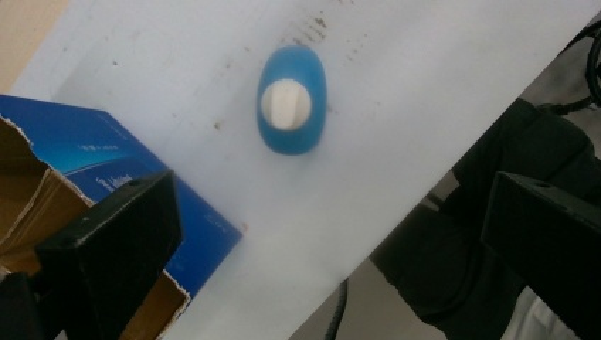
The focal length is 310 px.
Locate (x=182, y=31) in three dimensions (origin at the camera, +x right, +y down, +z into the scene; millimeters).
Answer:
(-147, -174, 385)

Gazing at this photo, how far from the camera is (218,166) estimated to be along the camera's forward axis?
39.8 centimetres

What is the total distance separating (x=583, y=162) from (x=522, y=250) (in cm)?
50.3

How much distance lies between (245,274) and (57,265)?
0.376 m

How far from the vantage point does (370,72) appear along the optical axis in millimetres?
373

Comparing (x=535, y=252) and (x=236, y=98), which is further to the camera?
(x=236, y=98)

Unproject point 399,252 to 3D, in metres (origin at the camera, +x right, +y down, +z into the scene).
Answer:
(0.169, 0.142, 0.519)

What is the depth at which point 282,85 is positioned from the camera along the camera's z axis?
19.6 centimetres

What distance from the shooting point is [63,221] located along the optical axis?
0.309 metres

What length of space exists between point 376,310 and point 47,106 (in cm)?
109.9

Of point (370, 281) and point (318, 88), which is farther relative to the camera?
point (370, 281)

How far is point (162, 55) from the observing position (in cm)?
38.9

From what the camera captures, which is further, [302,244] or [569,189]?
[569,189]

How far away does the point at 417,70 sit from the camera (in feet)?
1.209

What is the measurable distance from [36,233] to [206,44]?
0.270 metres

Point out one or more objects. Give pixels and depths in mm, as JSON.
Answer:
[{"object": "bottle", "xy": [292, 99], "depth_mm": 192}]

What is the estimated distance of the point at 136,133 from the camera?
1.315 feet

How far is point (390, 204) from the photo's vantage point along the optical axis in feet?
1.270
